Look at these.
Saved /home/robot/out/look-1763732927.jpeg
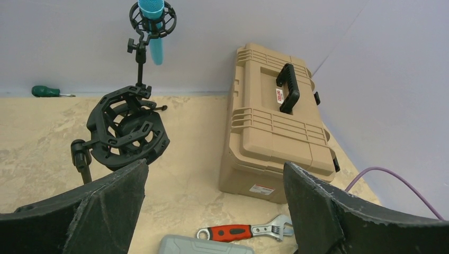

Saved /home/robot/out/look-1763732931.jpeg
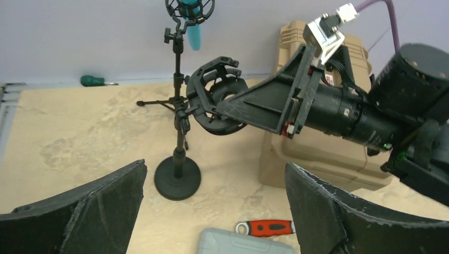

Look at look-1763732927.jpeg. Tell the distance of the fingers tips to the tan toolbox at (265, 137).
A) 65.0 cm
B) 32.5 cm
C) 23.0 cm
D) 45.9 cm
B) 32.5 cm
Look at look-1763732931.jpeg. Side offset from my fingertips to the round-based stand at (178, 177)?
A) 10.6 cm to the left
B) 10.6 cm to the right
A) 10.6 cm to the left
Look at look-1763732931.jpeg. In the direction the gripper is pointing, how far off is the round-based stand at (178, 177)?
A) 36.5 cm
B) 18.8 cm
B) 18.8 cm
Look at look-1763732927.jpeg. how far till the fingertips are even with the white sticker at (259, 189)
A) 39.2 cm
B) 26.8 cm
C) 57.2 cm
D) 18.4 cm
D) 18.4 cm
